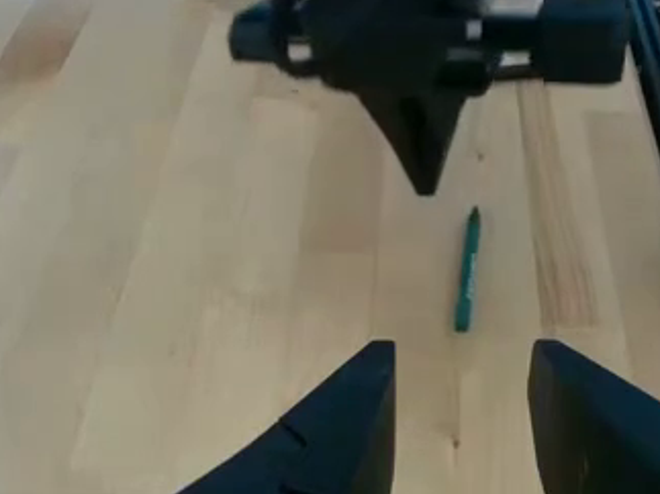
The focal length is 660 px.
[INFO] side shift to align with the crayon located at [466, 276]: 1.0 inches right
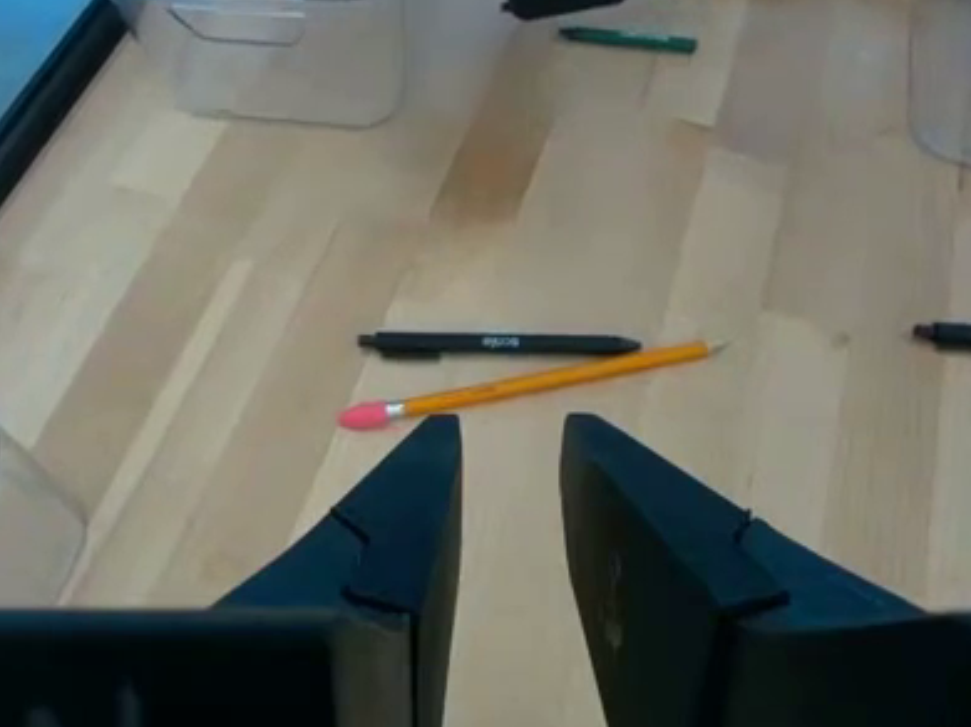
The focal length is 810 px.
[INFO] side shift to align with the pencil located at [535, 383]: 1.5 inches right
